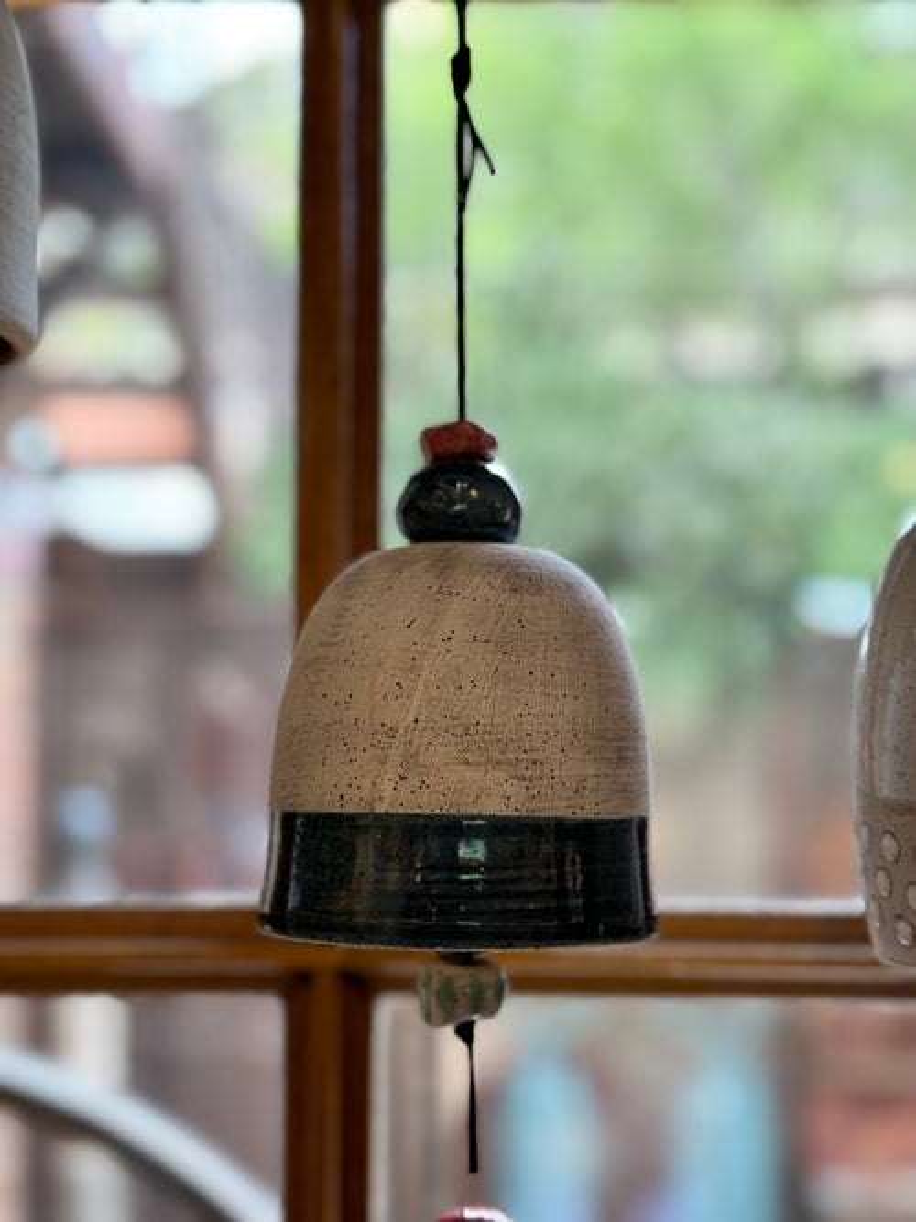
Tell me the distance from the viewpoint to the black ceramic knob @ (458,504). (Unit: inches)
Approx. 22.3 inches
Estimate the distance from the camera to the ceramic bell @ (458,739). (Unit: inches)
Approx. 20.9 inches
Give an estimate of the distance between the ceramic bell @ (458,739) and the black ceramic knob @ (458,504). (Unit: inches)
Approx. 2.5 inches
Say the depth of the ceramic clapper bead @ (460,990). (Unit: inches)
Approx. 22.5 inches
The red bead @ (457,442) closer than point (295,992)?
Yes
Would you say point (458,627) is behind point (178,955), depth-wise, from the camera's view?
No
